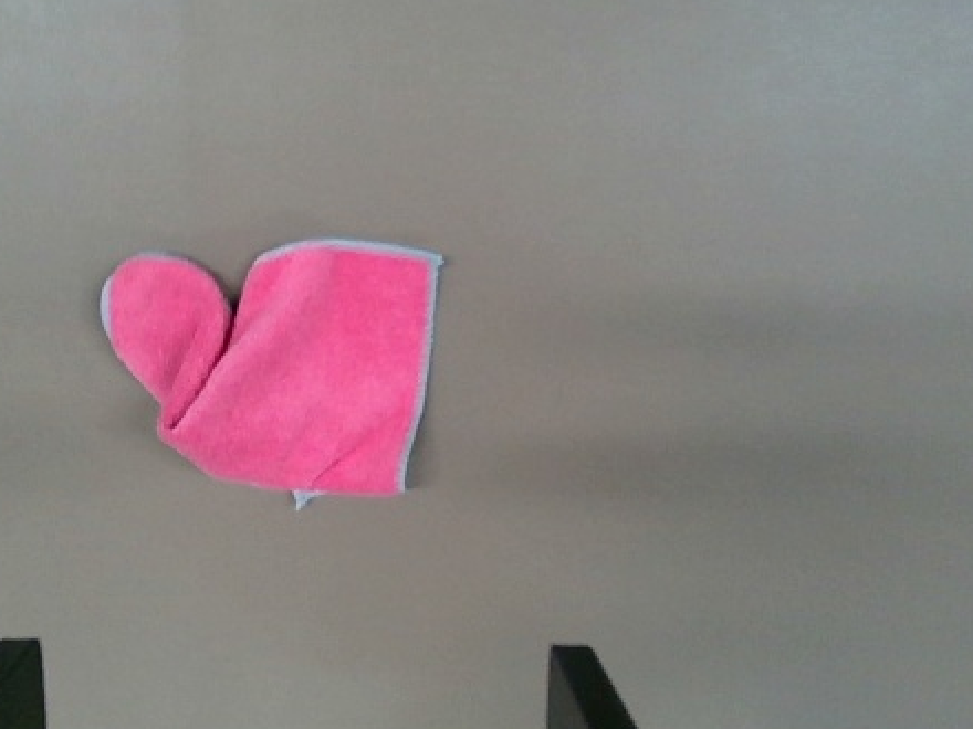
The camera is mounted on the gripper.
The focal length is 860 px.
Does the extended centerline of the gripper come within 0.041 m of the pink cloth at (295, 392)? Answer yes or no.
Answer: Yes.
